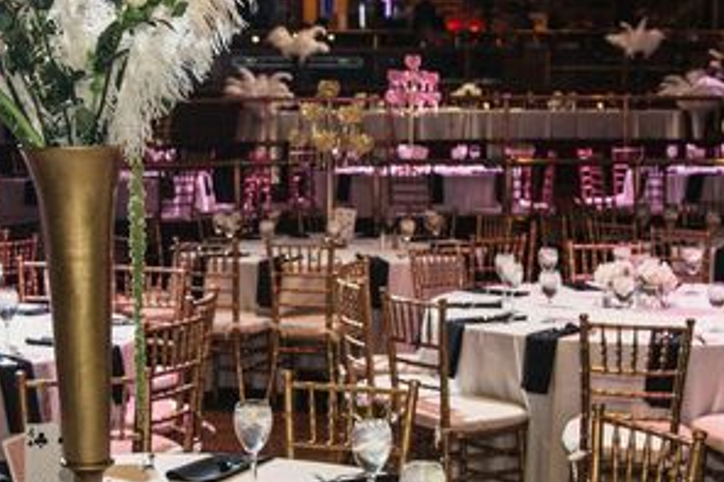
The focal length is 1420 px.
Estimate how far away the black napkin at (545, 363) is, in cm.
552.3
